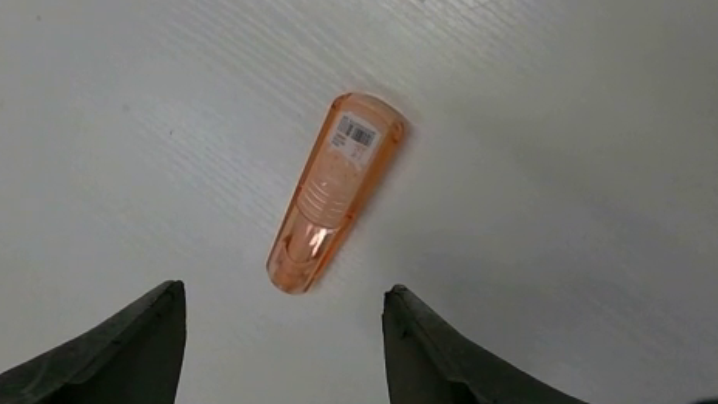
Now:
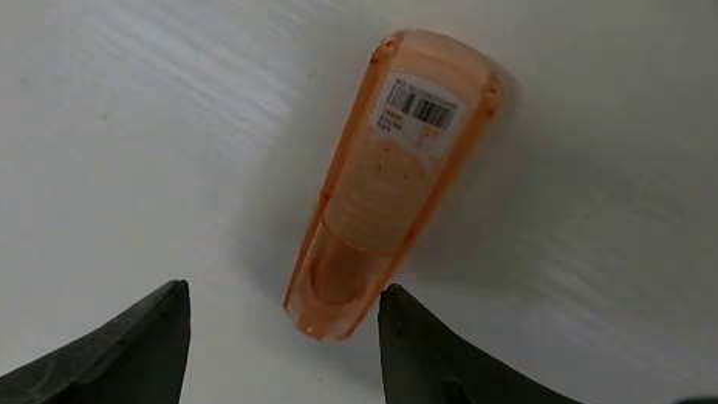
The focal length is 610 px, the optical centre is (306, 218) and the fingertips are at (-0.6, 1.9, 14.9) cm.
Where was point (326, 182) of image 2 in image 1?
[301, 179]
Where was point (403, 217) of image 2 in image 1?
[344, 202]
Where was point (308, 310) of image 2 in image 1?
[282, 269]
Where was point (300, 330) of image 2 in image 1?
[275, 285]
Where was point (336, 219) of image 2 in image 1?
[305, 203]
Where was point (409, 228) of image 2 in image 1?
[348, 209]
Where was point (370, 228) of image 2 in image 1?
[325, 209]
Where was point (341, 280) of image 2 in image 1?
[306, 246]
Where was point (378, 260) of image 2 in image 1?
[330, 231]
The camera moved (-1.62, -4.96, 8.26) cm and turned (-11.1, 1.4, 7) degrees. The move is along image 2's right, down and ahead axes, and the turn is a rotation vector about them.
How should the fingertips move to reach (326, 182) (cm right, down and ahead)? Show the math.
Same point in image 1: (301, 179)
Lens distortion: small
Without the rotation = (301, 179) rotated by (11.1, -1.4, -7) degrees = (273, 59)
Parallax in y = 59 − 182 = -123 px
Pixels from centre = 59 − 218 = -159 px
Depth = (focal length × move down − pixels from centre × move ahead) / parallax = (610 × (-4.96) − (-159) × 8.26) / (-123) = (-3025.6 − (-1313.34)) / (-123) = -1712.26 / (-123) = 13.9 cm
Right of the camera = (x − centre x) × depth / focal length = (326 − 306) × 13.9 / 610 = 0.5 cm
Down from the camera = (y − centre y) × depth / focal length = (182 − 218) × 13.9 / 610 = -0.8 cm
Offset = (right, down, depth) − fingertips = (0.5, -0.8, 13.9) − (-0.6, 1.9, 14.9) = (1.1, -2.7, -1.0) cm
Between the fingers? no
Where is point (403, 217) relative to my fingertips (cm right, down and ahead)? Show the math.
Same point in image 1: (344, 202)
Lens distortion: small
Without the rotation = (344, 202) rotated by (11.1, -1.4, -7) degrees = (320, 78)
Parallax in y = 78 − 217 = -139 px
Pixels from centre = 78 − 218 = -140 px
Depth = (focal length × move down − pixels from centre × move ahead) / parallax = (610 × (-4.96) − (-140) × 8.26) / (-139) = (-3025.6 − (-1156.4)) / (-139) = -1869.2 / (-139) = 13.4 cm
Right of the camera = (x − centre x) × depth / focal length = (403 − 306) × 13.4 / 610 = 2.1 cm
Down from the camera = (y − centre y) × depth / focal length = (217 − 218) × 13.4 / 610 = 0.0 cm
Offset = (right, down, depth) − fingertips = (2.1, 0.0, 13.4) − (-0.6, 1.9, 14.9) = (2.7, -1.9, -1.5) cm
Between the fingers? no
